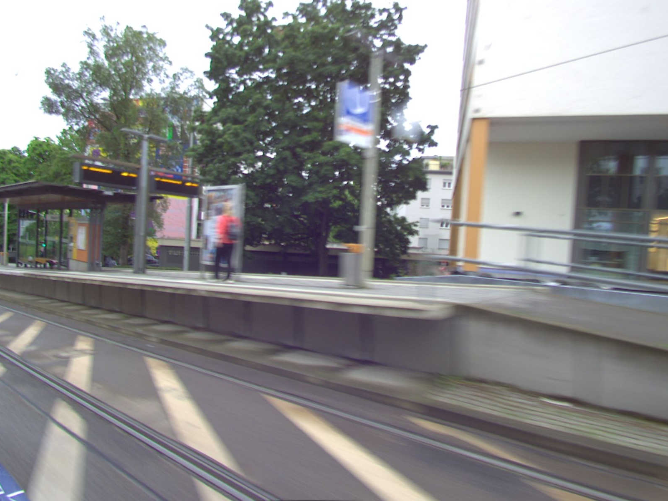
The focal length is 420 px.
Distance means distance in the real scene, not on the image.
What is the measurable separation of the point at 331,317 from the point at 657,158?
52.2ft

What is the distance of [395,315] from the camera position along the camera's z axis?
22.1 feet

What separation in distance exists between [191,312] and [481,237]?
421 inches

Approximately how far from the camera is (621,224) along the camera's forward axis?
16.9 metres

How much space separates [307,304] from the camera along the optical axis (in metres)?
8.94

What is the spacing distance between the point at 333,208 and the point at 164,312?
13.2 m

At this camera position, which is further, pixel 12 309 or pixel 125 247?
pixel 125 247

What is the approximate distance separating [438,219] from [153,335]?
171 feet

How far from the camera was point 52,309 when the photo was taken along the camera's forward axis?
12963 mm

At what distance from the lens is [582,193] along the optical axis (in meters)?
16.5

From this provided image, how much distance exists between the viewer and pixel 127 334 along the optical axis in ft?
31.2

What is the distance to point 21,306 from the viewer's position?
15063 mm

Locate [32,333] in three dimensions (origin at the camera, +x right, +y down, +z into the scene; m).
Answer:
(-8.17, 2.19, 10.89)

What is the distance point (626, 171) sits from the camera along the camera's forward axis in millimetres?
19036

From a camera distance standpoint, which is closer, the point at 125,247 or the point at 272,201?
the point at 272,201

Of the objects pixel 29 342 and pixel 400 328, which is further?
pixel 29 342

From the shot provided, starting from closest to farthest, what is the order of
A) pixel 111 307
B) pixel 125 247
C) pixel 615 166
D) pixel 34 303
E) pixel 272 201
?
1. pixel 111 307
2. pixel 34 303
3. pixel 615 166
4. pixel 272 201
5. pixel 125 247

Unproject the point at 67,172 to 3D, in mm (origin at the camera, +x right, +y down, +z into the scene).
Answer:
(-34211, -9776, 51648)

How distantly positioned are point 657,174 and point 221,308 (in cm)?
1658

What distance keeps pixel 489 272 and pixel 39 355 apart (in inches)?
606

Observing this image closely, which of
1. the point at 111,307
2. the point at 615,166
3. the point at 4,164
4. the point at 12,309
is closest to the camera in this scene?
the point at 111,307

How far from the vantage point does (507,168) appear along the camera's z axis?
17169 mm

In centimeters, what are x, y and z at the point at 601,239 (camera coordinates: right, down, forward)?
(1048, -41, 1695)
